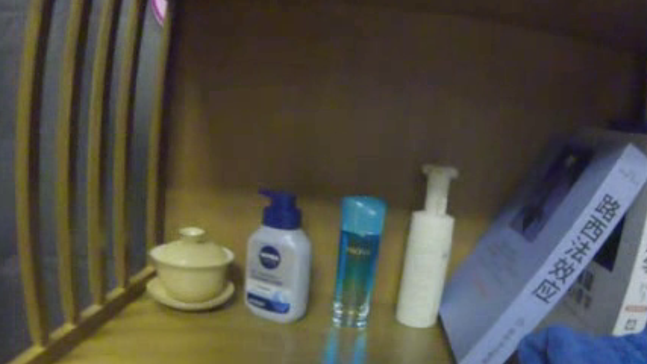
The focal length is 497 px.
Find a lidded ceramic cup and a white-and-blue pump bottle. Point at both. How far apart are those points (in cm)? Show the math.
Lidded ceramic cup: pixel (192, 267), depth ≈ 45.0 cm
White-and-blue pump bottle: pixel (277, 259), depth ≈ 45.6 cm
Gap in the image plane ≈ 8.1 cm
Depth gap = 45.6 - 45.0 = 0.6 cm
Distance = sqrt(gap in the image plane^2 + depth gap^2) = sqrt(8.1^2 + 0.6^2) = 8.1 cm
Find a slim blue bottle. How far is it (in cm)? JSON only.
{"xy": [357, 262], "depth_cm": 46.9}
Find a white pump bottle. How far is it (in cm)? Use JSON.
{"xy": [425, 247], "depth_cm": 47.7}
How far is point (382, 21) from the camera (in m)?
0.481
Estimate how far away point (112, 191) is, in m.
0.432
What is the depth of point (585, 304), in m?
0.431
